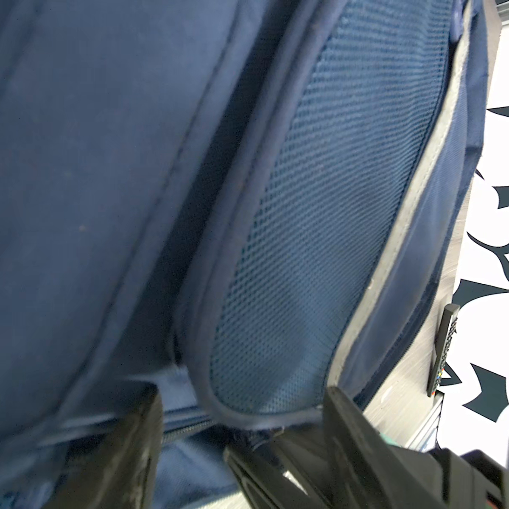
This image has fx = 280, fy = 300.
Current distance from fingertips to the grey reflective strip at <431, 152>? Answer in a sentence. The gap is 14.6 cm.
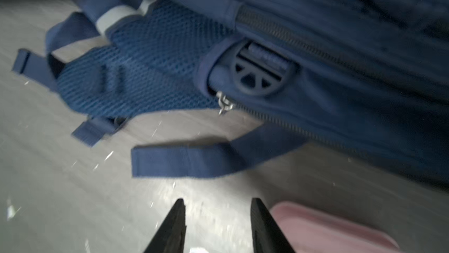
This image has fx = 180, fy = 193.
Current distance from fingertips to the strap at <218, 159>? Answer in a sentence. The gap is 4.7 cm.
